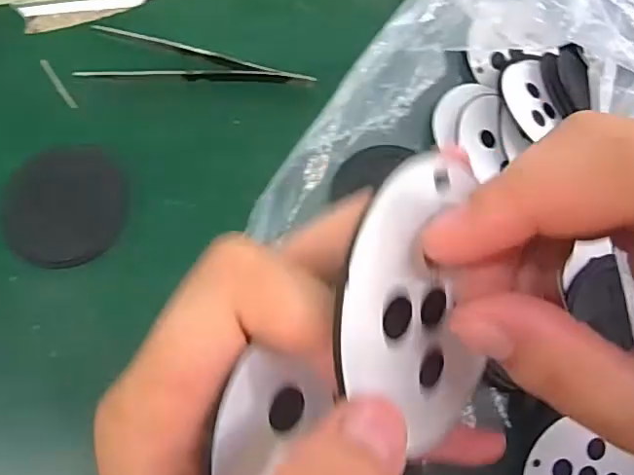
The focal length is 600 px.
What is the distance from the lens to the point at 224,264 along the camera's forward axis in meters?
0.104

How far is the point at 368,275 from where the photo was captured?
10.8cm

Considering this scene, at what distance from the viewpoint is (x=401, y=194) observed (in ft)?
0.375

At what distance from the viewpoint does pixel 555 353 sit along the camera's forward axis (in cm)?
10.7

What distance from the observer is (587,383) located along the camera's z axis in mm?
107

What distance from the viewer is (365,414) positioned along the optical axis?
0.102m

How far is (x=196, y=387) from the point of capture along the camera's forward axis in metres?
0.101

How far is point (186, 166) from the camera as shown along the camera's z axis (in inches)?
10.82

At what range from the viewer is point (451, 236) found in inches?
4.29
